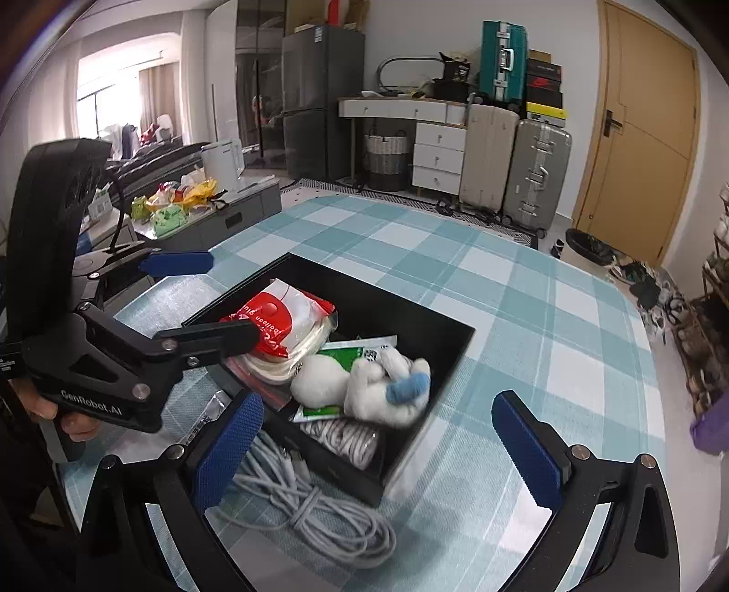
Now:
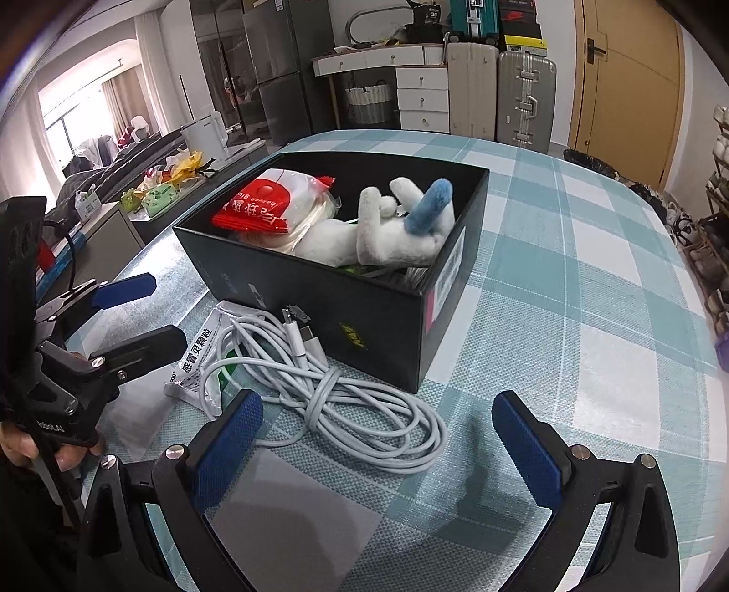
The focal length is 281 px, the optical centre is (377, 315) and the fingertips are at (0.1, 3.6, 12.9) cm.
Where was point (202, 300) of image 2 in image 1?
[202, 380]
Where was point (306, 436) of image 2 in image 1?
[289, 528]
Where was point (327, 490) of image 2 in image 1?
[301, 567]
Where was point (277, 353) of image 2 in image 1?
[274, 474]
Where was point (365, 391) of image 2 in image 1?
[338, 506]
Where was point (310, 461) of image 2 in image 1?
[290, 545]
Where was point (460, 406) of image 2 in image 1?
[409, 522]
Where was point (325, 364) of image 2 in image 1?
[310, 482]
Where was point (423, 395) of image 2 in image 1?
[383, 511]
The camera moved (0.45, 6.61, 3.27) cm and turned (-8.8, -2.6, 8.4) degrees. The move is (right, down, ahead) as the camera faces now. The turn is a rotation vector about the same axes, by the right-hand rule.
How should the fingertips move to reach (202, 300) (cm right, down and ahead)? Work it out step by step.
Same point in image 1: (202, 380)
Lens distortion: too large to triangulate
Estimated depth ≈ 22.1 cm
Right of the camera ≈ -16.1 cm
Down from the camera ≈ -1.3 cm
Offset = (right, down, depth) - fingertips = (-16.1, -1.3, 22.1) - (0.1, 3.6, 12.9) = (-16.2, -4.9, 9.2) cm
Would closing now pinch that exact spot? no
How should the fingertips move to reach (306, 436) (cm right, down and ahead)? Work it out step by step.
Same point in image 1: (289, 528)
Lens distortion: too large to triangulate
Estimated depth ≈ 14.1 cm
Right of the camera ≈ -3.9 cm
Down from the camera ≈ 6.7 cm
Offset = (right, down, depth) - fingertips = (-3.9, 6.7, 14.1) - (0.1, 3.6, 12.9) = (-4.0, 3.1, 1.2) cm
Would closing now pinch that exact spot? no
